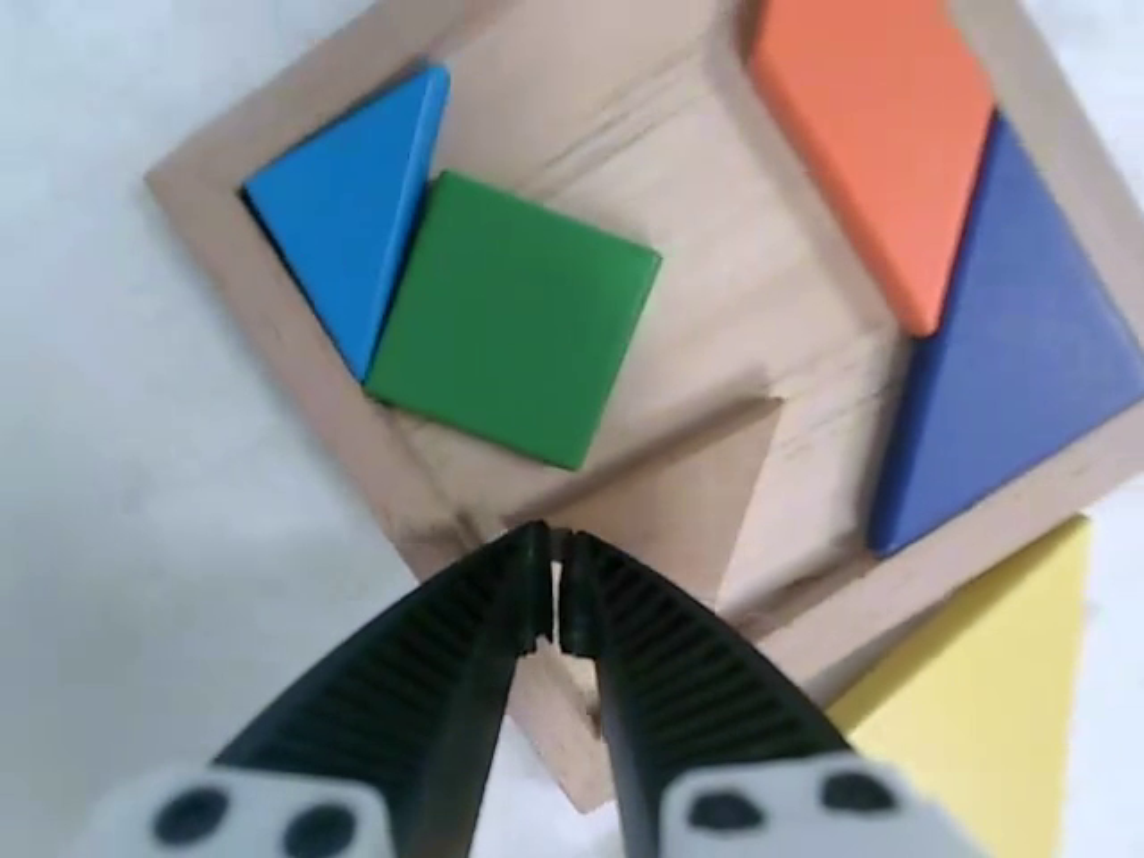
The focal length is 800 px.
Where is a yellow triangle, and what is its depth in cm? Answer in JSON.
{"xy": [975, 717], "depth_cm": 13.4}
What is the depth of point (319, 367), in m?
0.126
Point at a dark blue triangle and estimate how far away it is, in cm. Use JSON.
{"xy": [1019, 358], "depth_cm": 12.5}
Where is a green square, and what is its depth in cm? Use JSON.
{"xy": [513, 317], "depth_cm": 12.1}
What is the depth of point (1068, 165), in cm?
12.2
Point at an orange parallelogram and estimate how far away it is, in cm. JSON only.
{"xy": [876, 151], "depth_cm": 12.0}
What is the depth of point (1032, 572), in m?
0.129
